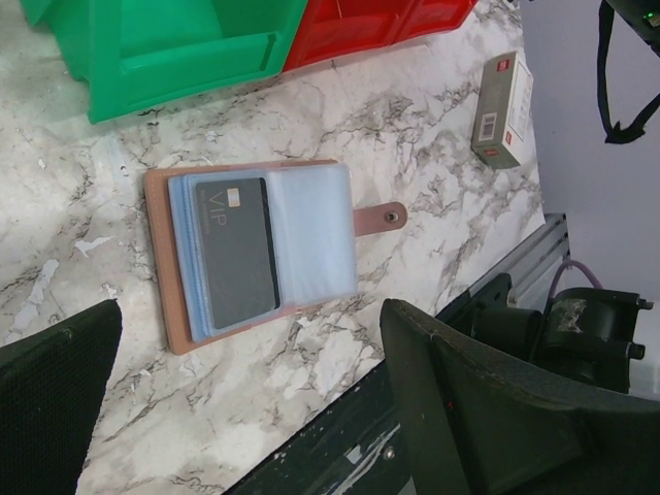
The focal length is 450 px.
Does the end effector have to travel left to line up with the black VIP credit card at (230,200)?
Yes.
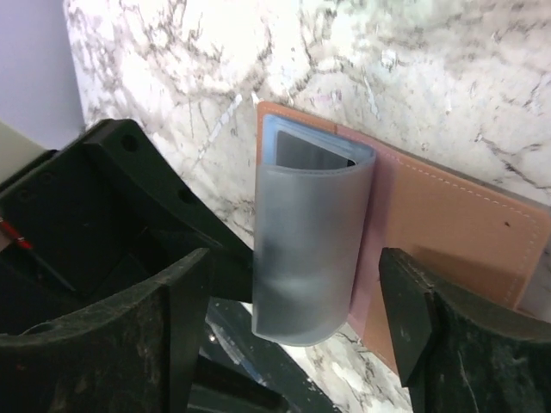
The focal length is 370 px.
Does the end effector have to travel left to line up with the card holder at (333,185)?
No.
